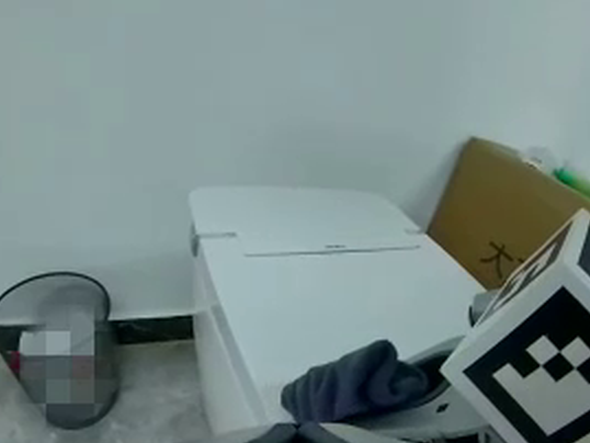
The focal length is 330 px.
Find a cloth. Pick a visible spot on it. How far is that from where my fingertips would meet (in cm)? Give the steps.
Where the fingertips would meet: pixel (321, 413), depth ≈ 11.0 cm
Cloth: pixel (356, 384), depth ≈ 19.9 cm
Ahead = object depth − fingertip depth = 19.9 − 11.0 = 8.9 cm
Right of the fingertips ≈ 2.8 cm
Down from the fingertips ≈ 2.4 cm
Distance = √(ahead² + right² + down²) = √(8.9² + 2.8² + 2.4²) = 9.6 cm
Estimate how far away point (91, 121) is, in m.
0.50
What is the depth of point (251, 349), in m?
0.28
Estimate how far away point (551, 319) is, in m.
0.10
